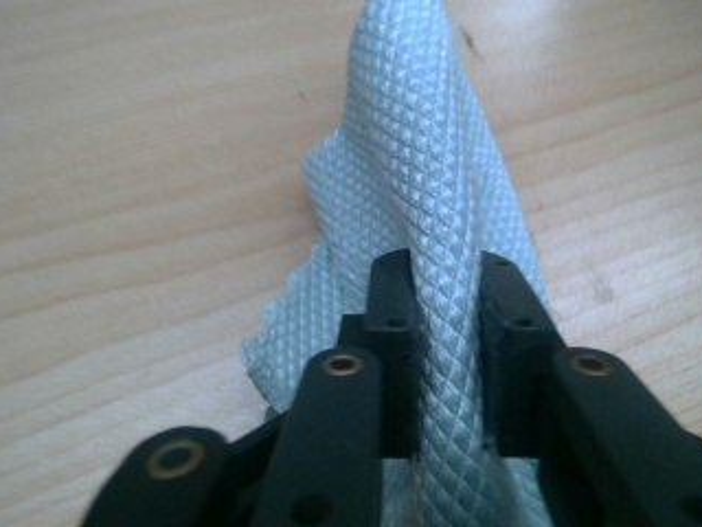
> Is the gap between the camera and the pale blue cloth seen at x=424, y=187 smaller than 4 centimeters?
No
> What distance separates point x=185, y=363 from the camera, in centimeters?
12.7 centimeters
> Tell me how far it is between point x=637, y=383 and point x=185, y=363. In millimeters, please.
105 millimeters
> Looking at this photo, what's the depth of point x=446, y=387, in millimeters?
82 millimeters
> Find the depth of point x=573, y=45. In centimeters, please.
16.4 centimeters
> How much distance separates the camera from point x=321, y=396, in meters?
0.065 meters
